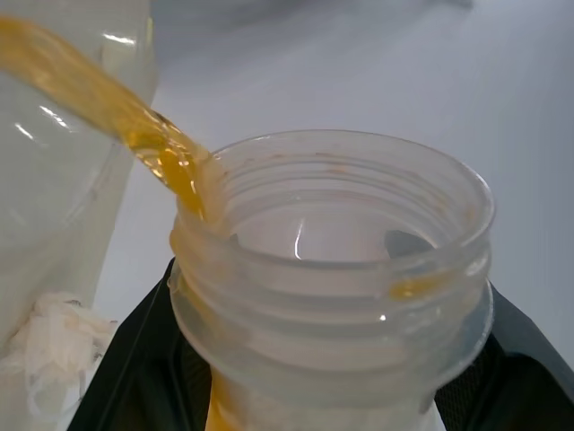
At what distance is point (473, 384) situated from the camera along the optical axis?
6.7cm

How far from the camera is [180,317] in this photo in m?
0.07

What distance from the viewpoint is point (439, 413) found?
0.243ft

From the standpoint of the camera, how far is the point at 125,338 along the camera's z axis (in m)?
0.06

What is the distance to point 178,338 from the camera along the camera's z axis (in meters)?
0.06

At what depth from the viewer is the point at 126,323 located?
67 millimetres

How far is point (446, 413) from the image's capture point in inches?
2.81

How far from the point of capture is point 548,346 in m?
0.06

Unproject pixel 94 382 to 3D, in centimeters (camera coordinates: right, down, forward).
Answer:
(-3.2, 2.8, 5.9)

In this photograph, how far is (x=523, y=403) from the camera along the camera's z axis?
0.06 metres
